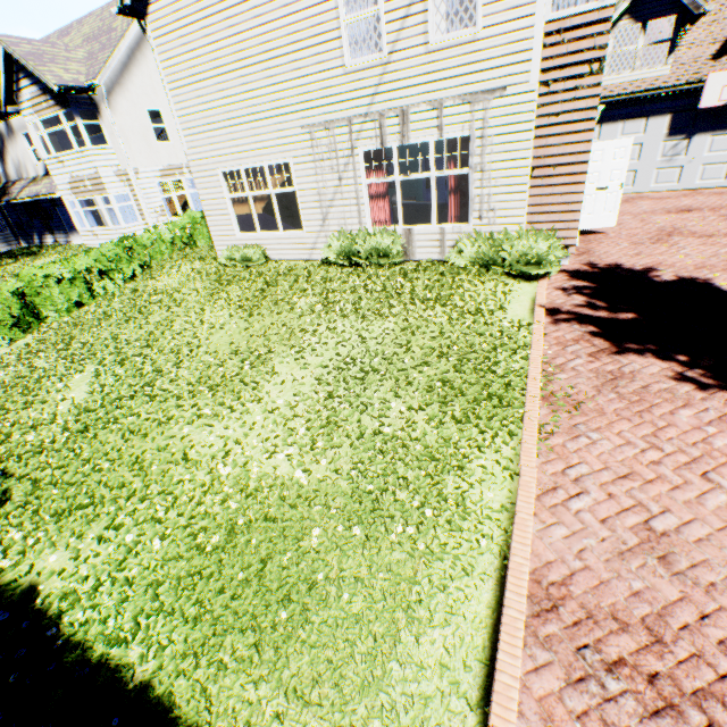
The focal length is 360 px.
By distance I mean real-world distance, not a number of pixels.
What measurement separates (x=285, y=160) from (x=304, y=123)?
1.15 metres

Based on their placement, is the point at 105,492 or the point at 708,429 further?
the point at 105,492

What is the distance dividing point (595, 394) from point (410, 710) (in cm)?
447

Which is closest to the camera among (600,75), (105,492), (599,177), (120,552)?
(120,552)

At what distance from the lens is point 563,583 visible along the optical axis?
3477mm

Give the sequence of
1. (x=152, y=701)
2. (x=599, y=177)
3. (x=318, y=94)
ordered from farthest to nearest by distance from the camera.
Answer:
1. (x=599, y=177)
2. (x=318, y=94)
3. (x=152, y=701)

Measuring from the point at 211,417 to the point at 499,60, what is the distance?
8805mm

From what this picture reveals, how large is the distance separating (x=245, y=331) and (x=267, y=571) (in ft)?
18.8

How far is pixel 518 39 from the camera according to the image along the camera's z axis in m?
6.96

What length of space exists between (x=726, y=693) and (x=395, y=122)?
10239 millimetres

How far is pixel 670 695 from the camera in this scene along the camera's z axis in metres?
2.77

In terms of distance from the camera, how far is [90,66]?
1667cm

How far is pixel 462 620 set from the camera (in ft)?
11.3

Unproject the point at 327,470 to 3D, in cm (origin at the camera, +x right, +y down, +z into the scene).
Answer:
(-49, 147, 498)

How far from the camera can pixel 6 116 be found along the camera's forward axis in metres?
19.3

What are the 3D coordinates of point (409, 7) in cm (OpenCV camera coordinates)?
(94, -728, 743)

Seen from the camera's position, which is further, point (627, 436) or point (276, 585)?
point (627, 436)

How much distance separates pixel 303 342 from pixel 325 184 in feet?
16.8

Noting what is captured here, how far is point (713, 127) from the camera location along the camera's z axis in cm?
1314

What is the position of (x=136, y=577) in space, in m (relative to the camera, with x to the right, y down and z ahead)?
(-2.60, 2.46, 4.18)

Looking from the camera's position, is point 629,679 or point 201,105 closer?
point 629,679

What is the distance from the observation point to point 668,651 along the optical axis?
297cm

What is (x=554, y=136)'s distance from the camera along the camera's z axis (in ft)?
25.8
